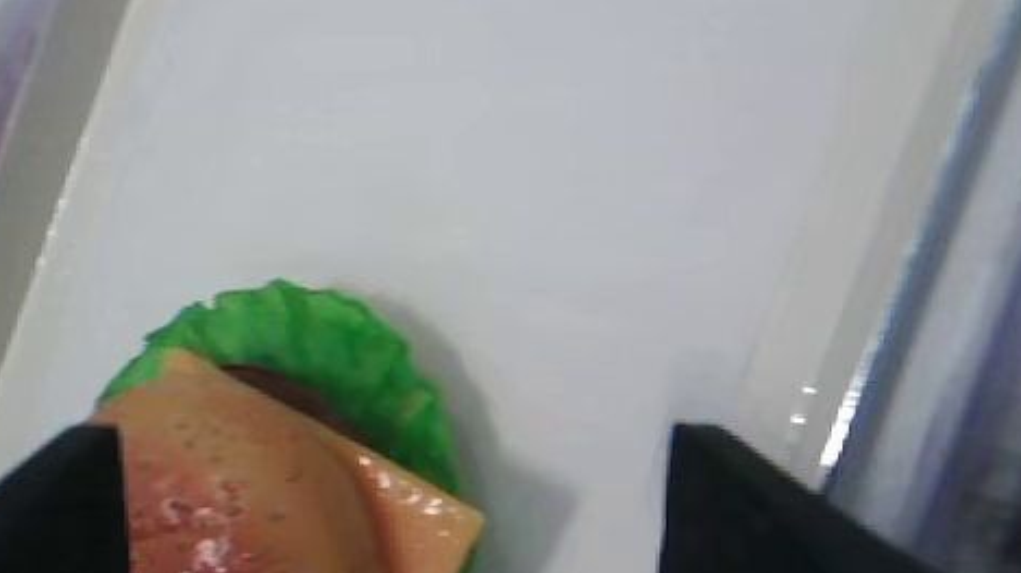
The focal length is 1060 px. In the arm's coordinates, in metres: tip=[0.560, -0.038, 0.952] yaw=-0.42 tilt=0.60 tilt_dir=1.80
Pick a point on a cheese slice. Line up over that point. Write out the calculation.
Cheese slice: at (429, 532)
Going straight down, the gripper lands at: (627, 427)
Error right in the image ≈ -0.034 m
Error up in the image ≈ -0.021 m
Image right, in the arm's axes = (cos(yaw), sin(yaw)) = (cos(-0.42), sin(-0.42)) = (0.913, -0.408)
Image up, in the arm's axes = (-sin(yaw), cos(yaw)) = (0.408, 0.913)
Move = error right * image right + error up * image up = -0.034 * (0.913, -0.408) + (-0.021) * (0.408, 0.913) = (-0.040, -0.005) m
Goal = tip + move = (0.560, -0.038) + (-0.040, -0.005) = (0.520, -0.043) m
Length of the move = sqrt((-0.040)^2 + (-0.005)^2) = 0.040 m
Lined up already (within 0.02 m)? 0.040 >= 0.02, so no
